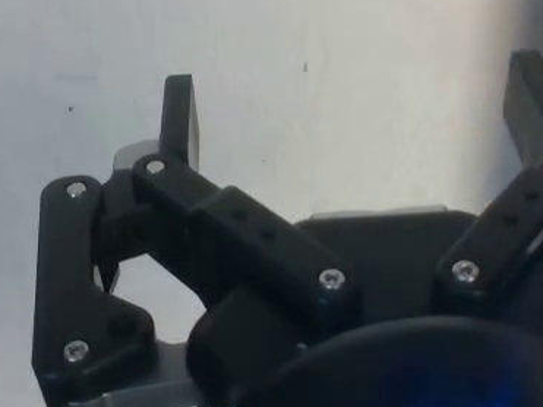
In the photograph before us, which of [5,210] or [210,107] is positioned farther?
[5,210]

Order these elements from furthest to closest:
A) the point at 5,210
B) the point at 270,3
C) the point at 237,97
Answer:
the point at 5,210, the point at 237,97, the point at 270,3

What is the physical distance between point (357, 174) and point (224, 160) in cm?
6.9

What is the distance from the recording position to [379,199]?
1.545 ft

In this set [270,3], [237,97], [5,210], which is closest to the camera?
[270,3]

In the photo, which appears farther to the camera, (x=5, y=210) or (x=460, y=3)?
(x=5, y=210)

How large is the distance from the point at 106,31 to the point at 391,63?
0.133 metres

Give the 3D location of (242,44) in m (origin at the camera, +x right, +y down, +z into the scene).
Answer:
(-0.014, -0.073, 0.411)

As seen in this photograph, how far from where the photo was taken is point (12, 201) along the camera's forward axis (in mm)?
460

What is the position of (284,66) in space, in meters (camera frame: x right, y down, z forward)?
(0.006, -0.064, 0.419)

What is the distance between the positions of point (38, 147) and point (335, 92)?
14.9 cm

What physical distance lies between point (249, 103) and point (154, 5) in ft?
0.219

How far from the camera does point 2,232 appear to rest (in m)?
0.473

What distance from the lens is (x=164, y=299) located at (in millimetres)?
508

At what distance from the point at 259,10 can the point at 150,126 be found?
8.1 cm

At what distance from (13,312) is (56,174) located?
10.4cm

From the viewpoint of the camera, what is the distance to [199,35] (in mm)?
407

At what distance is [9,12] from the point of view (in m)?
0.396

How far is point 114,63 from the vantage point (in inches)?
16.29

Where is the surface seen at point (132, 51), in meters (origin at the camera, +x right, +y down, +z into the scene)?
(-0.064, -0.070, 0.411)

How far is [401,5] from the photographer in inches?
15.87

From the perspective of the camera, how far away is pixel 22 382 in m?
0.547

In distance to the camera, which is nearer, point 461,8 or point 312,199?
point 461,8
